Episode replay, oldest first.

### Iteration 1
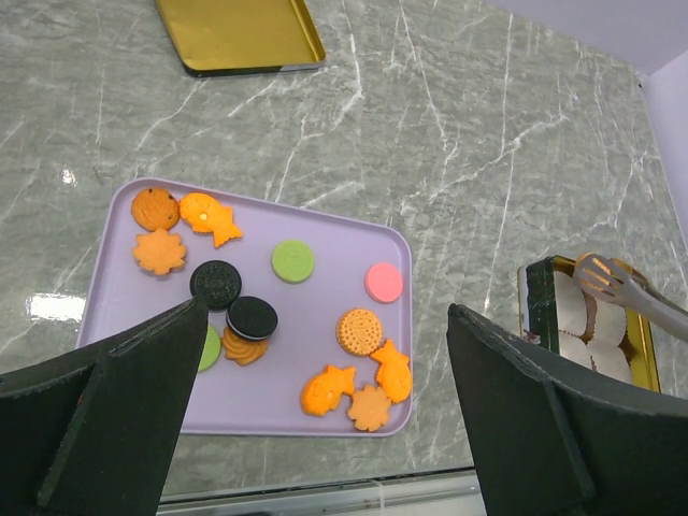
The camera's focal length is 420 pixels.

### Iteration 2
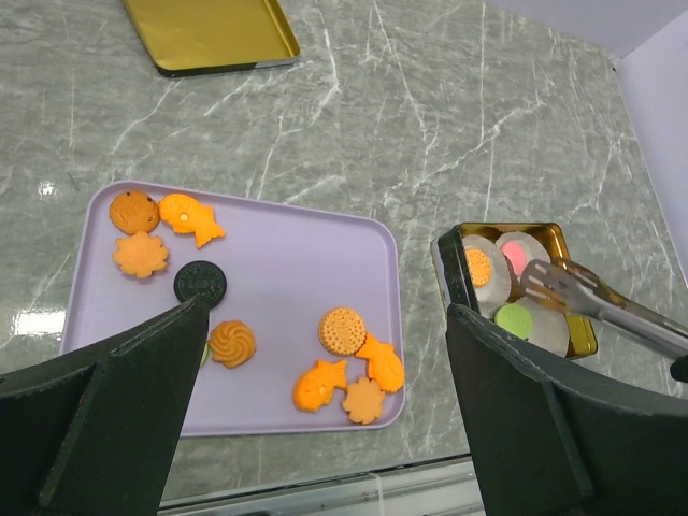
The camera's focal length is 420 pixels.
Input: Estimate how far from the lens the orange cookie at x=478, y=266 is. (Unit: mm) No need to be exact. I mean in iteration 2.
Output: 510
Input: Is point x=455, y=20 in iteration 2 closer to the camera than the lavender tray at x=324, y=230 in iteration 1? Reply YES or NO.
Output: NO
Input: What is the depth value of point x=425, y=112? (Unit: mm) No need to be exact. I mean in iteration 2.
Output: 585
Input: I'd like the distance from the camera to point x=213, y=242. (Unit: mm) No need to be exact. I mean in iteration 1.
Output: 402
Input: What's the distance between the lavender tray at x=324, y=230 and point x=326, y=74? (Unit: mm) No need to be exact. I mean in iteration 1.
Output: 212
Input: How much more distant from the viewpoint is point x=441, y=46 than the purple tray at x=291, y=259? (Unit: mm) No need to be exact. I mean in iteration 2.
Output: 213
